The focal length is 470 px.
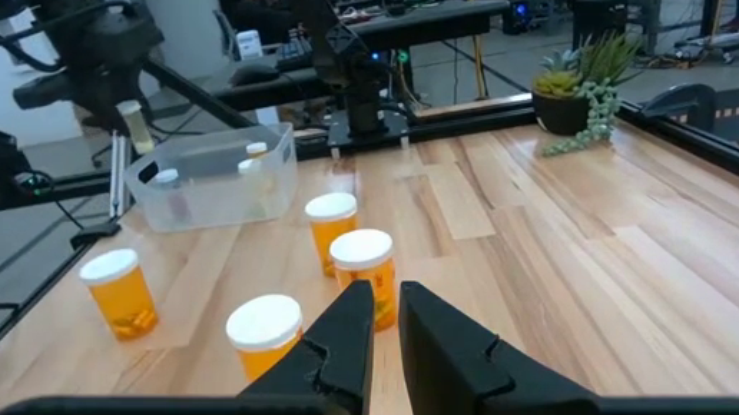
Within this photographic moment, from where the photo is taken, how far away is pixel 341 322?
80 mm

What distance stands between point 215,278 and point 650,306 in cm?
37.5

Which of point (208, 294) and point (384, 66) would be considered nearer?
point (208, 294)

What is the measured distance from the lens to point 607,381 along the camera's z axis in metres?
0.290

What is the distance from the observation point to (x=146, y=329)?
0.390 metres

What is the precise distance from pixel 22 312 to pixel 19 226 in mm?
3000

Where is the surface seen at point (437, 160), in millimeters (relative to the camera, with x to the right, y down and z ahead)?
(94, -65, 657)

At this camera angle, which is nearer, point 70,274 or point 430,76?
point 70,274

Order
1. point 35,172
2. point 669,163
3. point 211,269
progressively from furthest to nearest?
1. point 35,172
2. point 669,163
3. point 211,269

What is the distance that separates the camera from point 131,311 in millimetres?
377

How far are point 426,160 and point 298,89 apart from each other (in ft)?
1.796

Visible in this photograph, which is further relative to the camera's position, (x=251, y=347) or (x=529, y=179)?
(x=529, y=179)

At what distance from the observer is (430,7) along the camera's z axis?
4.336 feet

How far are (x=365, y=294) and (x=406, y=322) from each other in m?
0.010

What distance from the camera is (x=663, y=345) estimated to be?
310mm

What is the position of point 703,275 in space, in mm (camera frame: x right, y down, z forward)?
(255, 52, 363)

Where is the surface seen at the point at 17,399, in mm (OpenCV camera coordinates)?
(-270, 148, 336)

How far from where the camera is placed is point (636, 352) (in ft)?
1.012

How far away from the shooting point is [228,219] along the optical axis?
1.842 feet

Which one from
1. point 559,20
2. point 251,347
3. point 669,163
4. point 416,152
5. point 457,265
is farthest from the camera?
point 559,20

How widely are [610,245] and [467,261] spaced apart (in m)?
0.124

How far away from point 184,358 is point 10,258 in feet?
8.434

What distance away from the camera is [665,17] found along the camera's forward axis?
158.35 inches
